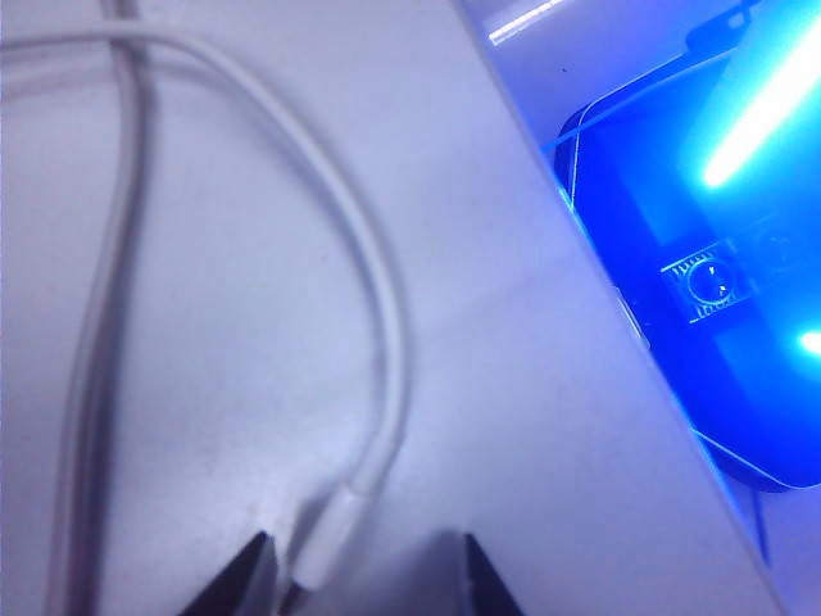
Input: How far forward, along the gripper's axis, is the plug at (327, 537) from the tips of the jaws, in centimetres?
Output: 0.9
